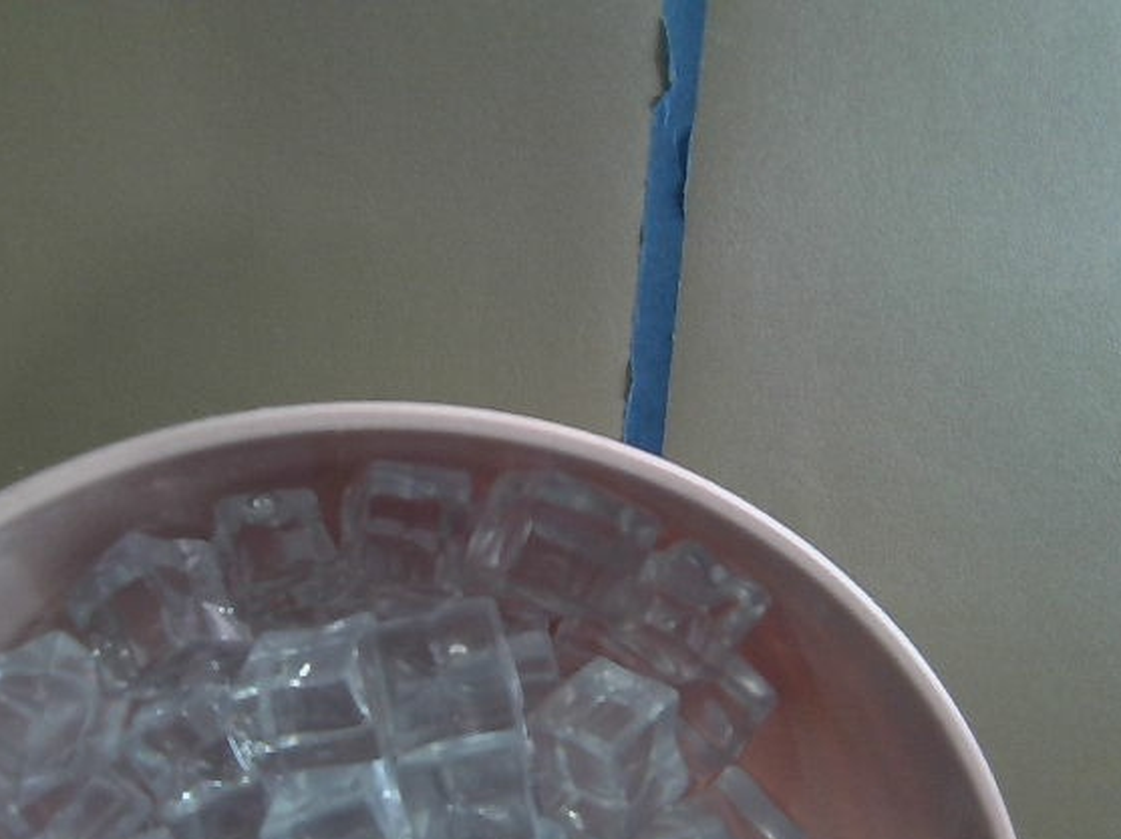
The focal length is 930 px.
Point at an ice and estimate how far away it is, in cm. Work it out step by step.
Pixel: (608, 763)
Opposite edges: (535, 760), (675, 743)
Apparent size = sqrt((675 - 535)**2 + (760 - 743)**2) = 141 px
True size ~ 2.7 cm
Depth = focal length * true size / apparent size = 930 * 2.7 / 141 = 17.8 cm
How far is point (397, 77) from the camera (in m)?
0.210
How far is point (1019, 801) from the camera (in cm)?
24.9
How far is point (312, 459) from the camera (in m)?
0.159
